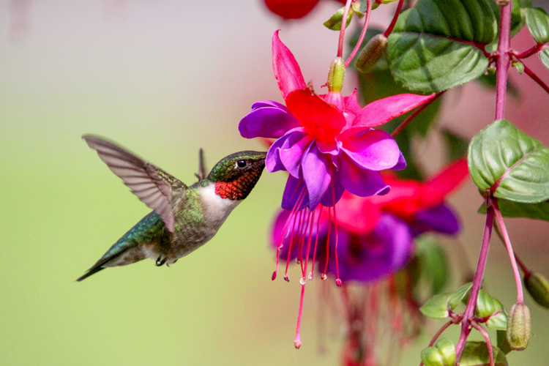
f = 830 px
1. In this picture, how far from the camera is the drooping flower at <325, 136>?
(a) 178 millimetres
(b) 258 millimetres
(b)
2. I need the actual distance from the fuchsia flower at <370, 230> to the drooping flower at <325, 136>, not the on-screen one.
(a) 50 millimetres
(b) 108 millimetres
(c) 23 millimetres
(b)
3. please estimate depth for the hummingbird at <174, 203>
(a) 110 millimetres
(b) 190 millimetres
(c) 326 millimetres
(c)
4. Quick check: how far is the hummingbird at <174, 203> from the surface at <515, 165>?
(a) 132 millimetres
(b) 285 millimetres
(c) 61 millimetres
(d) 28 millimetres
(a)
